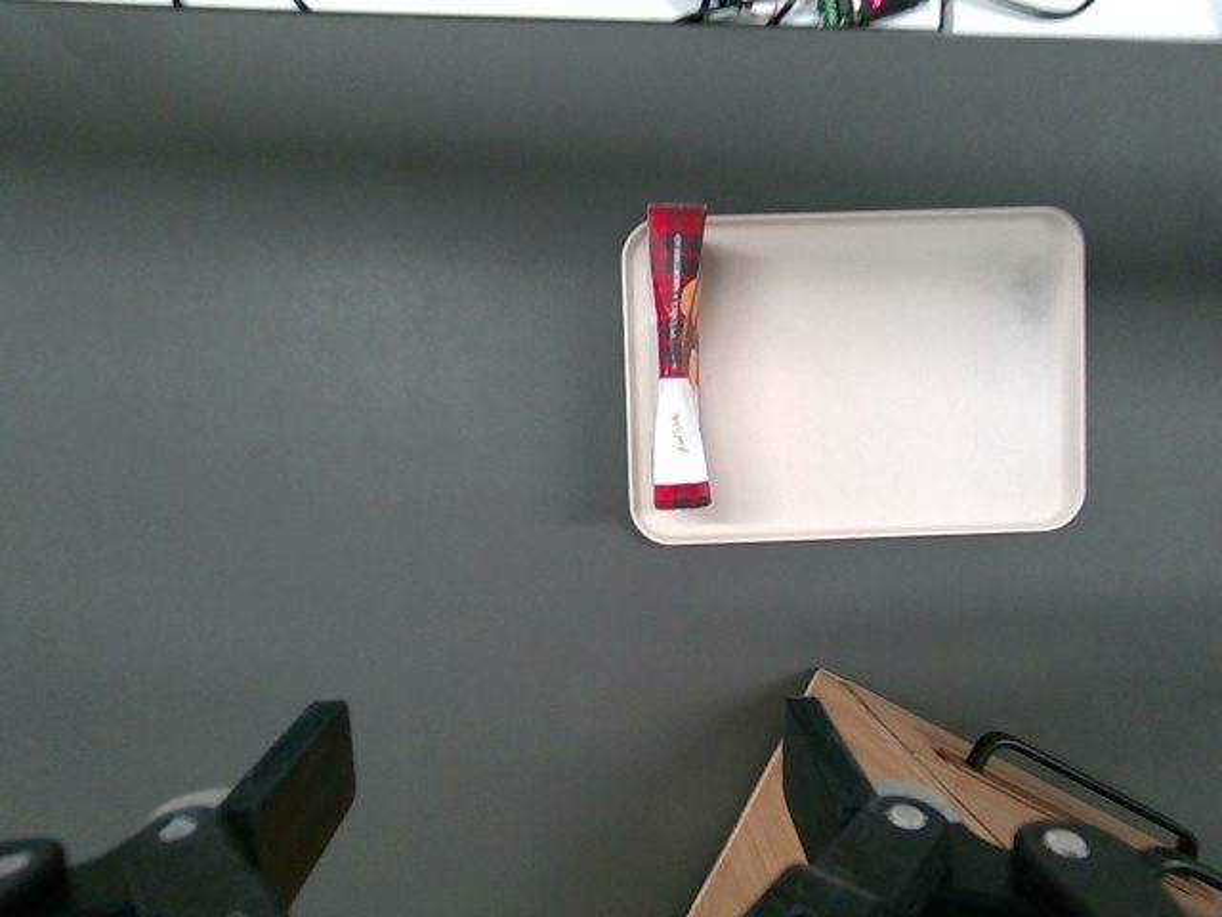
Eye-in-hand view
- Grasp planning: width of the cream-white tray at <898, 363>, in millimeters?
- roughly 264 millimeters
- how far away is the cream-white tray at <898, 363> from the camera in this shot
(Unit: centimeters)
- It's about 60.5 centimeters away.
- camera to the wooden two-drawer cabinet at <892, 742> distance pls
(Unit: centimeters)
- 46.8 centimeters from the camera.
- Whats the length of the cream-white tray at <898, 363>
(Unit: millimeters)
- That's around 379 millimeters.
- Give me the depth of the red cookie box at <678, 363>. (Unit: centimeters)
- Estimated at 50.1 centimeters.
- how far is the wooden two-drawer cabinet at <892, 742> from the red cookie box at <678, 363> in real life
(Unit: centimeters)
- Looks like 28.0 centimeters.
